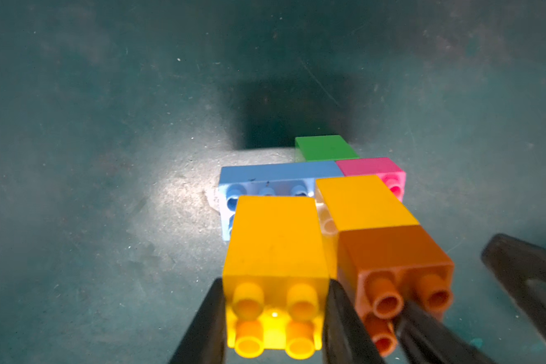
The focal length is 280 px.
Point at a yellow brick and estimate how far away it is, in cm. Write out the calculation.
Position in the image: (276, 275)
Edge pixels: (222, 276), (328, 277)
Apparent size = sqrt((328 - 222)**2 + (277 - 276)**2) = 106 px
True size ~ 3.1 cm
Distance from the camera = focal length * true size / apparent size = 280 * 3.1 / 106 = 8.2 cm
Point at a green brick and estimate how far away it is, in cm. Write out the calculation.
Position in the image: (317, 148)
Edge pixels: (295, 149), (351, 147)
Apparent size = sqrt((351 - 295)**2 + (149 - 147)**2) = 56 px
True size ~ 3.3 cm
Distance from the camera = focal length * true size / apparent size = 280 * 3.3 / 56 = 16.5 cm
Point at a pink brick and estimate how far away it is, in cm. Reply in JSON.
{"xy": [380, 167], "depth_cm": 13.8}
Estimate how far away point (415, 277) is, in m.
0.088
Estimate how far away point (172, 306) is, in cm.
22.3
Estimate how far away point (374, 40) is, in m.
0.172
